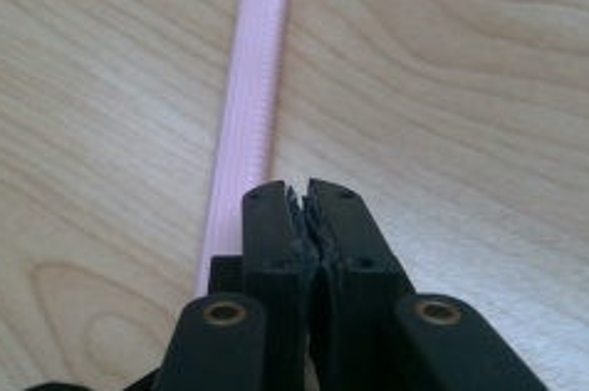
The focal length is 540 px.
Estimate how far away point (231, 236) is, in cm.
10.8
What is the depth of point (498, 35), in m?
0.130
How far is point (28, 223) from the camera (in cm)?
13.0
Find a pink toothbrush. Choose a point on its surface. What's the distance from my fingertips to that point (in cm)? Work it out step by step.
Where the fingertips would meet: pixel (293, 236), depth ≈ 11.2 cm
Pink toothbrush: pixel (243, 147), depth ≈ 12.7 cm
Ahead = object depth - fingertip depth = 12.7 - 11.2 = 1.5 cm
Right of the fingertips ≈ -1.1 cm
Down from the fingertips ≈ -2.0 cm
Total distance = sqrt(ahead^2 + right^2 + down^2) = sqrt(1.5^2 + (-1.1)^2 + (-2.0)^2) = 2.7 cm
